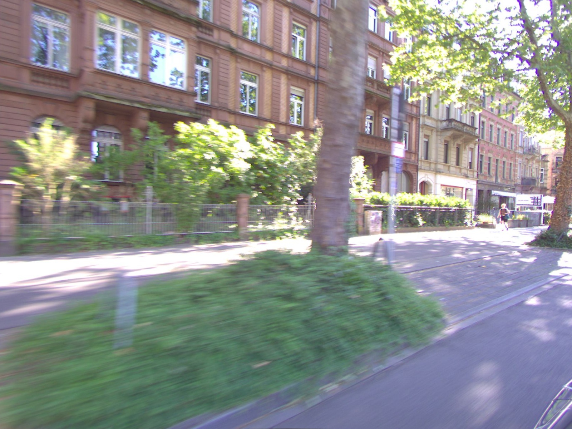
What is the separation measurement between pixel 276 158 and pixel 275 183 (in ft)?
3.21

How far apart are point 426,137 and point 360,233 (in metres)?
19.4

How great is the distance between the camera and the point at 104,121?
14028 millimetres

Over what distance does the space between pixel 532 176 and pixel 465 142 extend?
17930 millimetres

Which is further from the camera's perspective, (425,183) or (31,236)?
(425,183)

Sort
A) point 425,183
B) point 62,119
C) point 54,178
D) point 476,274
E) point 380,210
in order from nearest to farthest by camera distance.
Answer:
1. point 476,274
2. point 54,178
3. point 62,119
4. point 380,210
5. point 425,183

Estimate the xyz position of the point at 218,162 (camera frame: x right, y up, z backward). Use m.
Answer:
(-2.40, 1.82, -12.76)

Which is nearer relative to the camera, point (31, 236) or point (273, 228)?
point (31, 236)

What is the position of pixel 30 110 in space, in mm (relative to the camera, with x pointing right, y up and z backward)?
(-8950, 3498, -12483)

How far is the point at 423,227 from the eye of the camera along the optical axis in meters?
18.4

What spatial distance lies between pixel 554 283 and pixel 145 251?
9157 mm

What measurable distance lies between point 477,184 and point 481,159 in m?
2.72

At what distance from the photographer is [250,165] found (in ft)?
43.3

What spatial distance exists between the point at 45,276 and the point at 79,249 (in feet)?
8.31

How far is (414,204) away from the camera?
18.3 m

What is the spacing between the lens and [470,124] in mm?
32700

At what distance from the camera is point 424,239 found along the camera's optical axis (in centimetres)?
1424

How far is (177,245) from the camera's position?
9.75 meters

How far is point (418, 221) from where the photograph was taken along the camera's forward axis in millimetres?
17983

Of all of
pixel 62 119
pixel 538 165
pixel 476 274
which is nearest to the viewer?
pixel 476 274

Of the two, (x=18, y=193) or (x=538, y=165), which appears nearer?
(x=18, y=193)

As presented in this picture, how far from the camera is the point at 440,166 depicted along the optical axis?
31.2 meters

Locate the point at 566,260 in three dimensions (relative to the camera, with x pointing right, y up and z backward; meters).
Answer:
(8.48, -1.34, -10.65)
